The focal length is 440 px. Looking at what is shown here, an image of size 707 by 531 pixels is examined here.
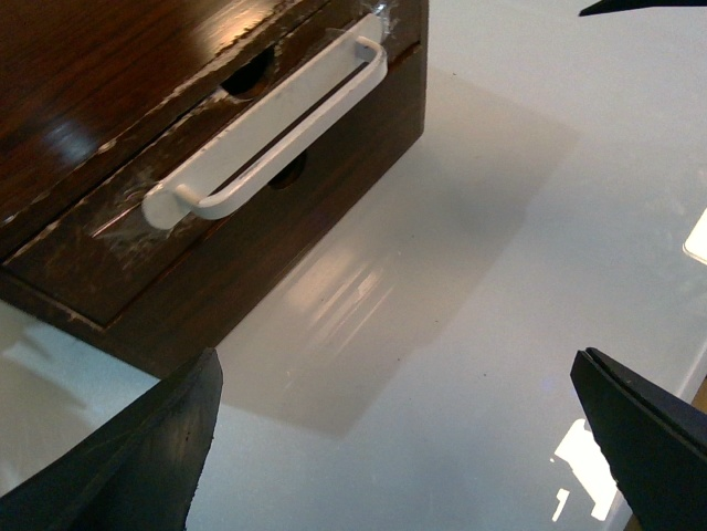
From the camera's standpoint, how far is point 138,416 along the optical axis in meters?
0.076

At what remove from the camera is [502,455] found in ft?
1.053

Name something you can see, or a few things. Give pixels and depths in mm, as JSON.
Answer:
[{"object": "drawer", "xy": [98, 237], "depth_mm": 228}]

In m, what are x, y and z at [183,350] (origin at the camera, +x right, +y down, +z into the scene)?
(-0.132, 0.061, 0.345)

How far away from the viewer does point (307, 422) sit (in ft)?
1.145

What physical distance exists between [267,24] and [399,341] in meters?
0.250

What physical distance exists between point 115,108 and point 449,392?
0.293 metres

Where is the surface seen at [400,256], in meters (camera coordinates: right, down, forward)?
(0.044, -0.014, 0.413)

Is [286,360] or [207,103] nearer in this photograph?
[207,103]

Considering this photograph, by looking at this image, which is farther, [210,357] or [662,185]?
[662,185]

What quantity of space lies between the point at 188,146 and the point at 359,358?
21.3 cm

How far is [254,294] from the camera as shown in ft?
1.263

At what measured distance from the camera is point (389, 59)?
1.136 ft

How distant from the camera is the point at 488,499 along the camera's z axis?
30.8cm

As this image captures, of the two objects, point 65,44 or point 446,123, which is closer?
point 65,44

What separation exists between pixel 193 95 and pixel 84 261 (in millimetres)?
104

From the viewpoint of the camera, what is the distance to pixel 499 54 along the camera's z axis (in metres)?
0.535

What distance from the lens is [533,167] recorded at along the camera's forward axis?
44.5 centimetres
